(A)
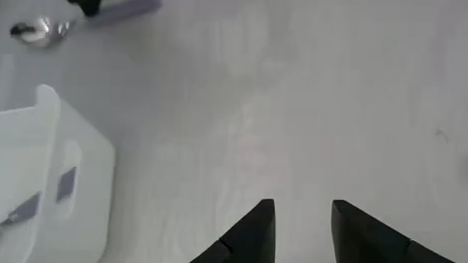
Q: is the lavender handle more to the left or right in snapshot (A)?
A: Left
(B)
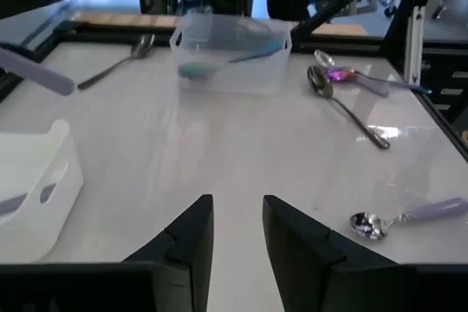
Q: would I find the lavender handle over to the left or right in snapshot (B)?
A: Right
